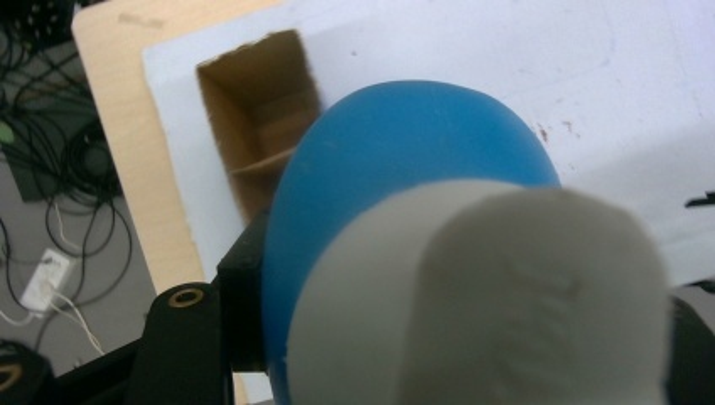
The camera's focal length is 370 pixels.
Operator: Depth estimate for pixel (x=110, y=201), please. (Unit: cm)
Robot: 121.7
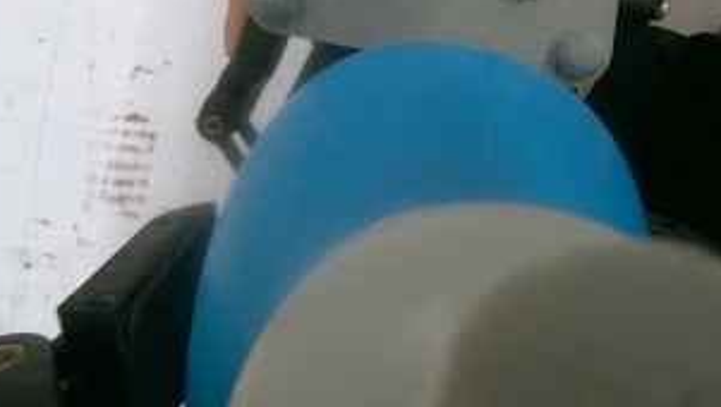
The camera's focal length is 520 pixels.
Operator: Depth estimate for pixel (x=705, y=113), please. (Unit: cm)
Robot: 42.9
